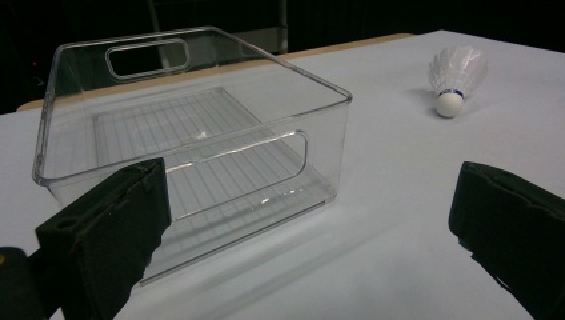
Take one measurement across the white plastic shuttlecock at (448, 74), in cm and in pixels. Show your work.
True size ≈ 5.4 cm
Edge pixels: (432, 62), (471, 91)
Size in pixels = sqrt((471 - 432)^2 + (91 - 62)^2) = 49 px
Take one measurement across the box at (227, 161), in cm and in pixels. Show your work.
True size ≈ 16.4 cm
Edge pixels: (39, 133), (337, 178)
Size in pixels = sqrt((337 - 39)^2 + (178 - 133)^2) = 301 px
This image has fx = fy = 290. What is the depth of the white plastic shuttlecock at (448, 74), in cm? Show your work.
Depth = focal length * true size / size in pixels = 290 * 5.4 / 49 = 32.0 cm
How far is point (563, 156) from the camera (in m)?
0.247
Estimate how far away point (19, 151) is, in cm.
26.9
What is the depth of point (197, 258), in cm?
17.0
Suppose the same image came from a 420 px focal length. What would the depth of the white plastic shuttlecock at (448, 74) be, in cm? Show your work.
Depth = focal length * true size / size in pixels = 420 * 5.4 / 49 = 46.3 cm
